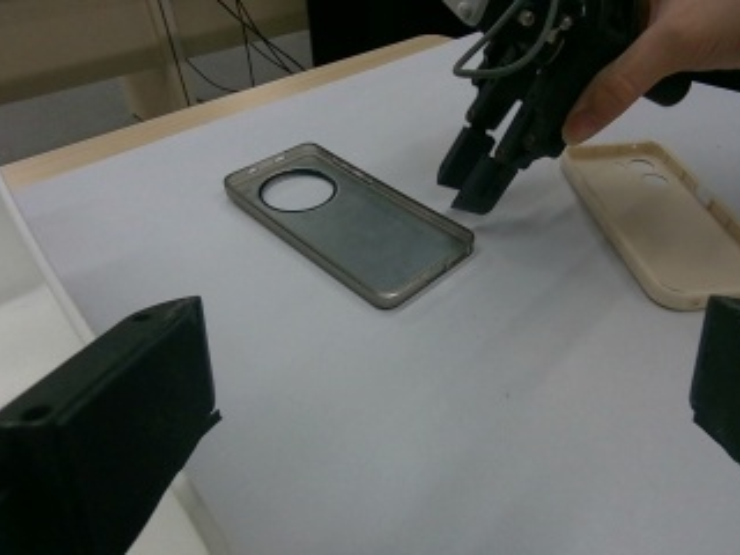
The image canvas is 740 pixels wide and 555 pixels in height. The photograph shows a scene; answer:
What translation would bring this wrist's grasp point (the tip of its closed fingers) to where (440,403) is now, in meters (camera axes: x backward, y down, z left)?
(-0.111, 0.049, -0.013)

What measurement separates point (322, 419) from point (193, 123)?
0.384 metres

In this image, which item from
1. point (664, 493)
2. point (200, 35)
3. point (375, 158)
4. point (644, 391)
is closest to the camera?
point (664, 493)

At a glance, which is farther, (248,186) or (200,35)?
(200,35)

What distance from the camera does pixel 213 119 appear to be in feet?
1.663

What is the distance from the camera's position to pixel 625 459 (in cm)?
19.8

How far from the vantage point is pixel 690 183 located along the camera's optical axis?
0.337 meters

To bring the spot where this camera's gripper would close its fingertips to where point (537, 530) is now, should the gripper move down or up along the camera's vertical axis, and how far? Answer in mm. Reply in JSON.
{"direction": "down", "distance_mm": 86}

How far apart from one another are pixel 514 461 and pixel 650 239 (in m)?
0.184

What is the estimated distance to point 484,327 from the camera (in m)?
0.258

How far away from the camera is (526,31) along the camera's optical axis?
25.5 cm

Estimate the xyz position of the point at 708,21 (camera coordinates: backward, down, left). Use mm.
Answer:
(-210, -114, -151)

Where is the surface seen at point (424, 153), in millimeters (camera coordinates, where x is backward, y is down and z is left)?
(-402, -99, -44)

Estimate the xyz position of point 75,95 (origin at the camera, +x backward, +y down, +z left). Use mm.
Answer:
(-2286, -792, 1279)

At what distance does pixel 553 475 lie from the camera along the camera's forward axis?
195 millimetres

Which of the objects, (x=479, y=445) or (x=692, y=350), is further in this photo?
(x=692, y=350)

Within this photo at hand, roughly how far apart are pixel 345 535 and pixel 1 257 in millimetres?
232

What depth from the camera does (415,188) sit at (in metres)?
0.363

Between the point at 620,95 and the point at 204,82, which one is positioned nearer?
the point at 620,95

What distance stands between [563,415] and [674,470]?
1.87 inches

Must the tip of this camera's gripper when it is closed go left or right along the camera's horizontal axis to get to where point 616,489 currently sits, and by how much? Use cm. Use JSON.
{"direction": "right", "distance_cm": 7.8}

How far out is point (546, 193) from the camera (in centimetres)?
35.4

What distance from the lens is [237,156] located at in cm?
41.0

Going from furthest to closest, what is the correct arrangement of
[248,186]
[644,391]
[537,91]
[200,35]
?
[200,35]
[248,186]
[537,91]
[644,391]

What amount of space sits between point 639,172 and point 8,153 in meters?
2.223

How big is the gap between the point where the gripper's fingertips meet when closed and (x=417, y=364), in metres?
0.134

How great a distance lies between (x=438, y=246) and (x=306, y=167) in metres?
0.135
